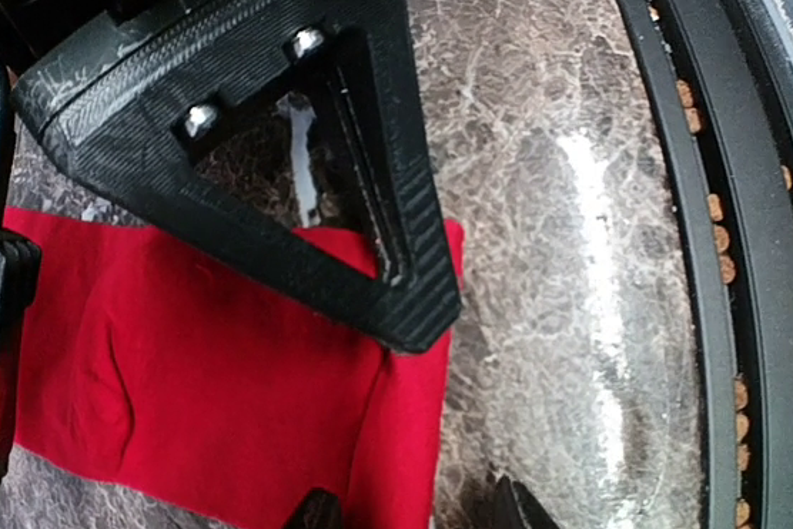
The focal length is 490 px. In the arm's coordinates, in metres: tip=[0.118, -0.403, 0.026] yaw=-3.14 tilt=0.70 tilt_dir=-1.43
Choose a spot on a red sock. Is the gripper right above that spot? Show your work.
Red sock: pixel (181, 384)
Spot straight below the gripper: (417, 501)
Error right in the picture ≈ -0.063 m
Error up in the picture ≈ 0.023 m
Picture right, in the arm's axes = (cos(yaw), sin(yaw)) = (cos(-3.14), sin(-3.14)) = (-1.000, -0.002)
Picture up, in the arm's axes = (-sin(yaw), cos(yaw)) = (0.002, -1.000)
Move = error right * picture right + error up * picture up = -0.063 * (-1.000, -0.002) + 0.023 * (0.002, -1.000) = (0.063, -0.023) m
Goal = tip + move = (0.118, -0.403) + (0.063, -0.023) = (0.181, -0.426) m
Distance to move = sqrt(0.063^2 + (-0.023)^2) = 0.067 m
Lined up (within 0.02 m)? 0.067 >= 0.02, so no
